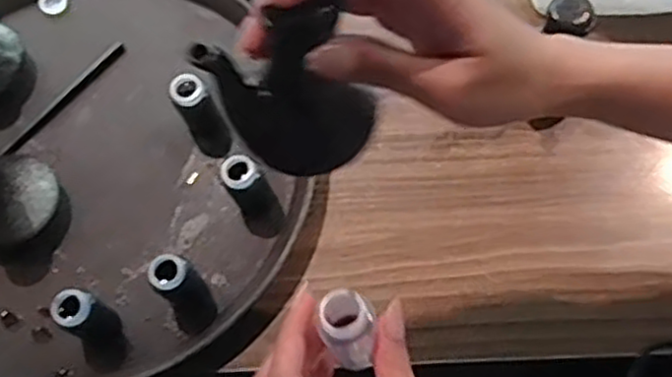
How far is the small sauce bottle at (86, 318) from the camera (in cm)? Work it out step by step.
Edge pixels: (54, 297), (122, 340)
True size ≈ 5.4 cm
Size in pixels = √((122 - 54)² + (340 - 297)²) = 80 px
Focal length ≈ 720 px
Distance = focal length × true size / size in pixels = 720 × 5.4 / 80 = 48.6 cm
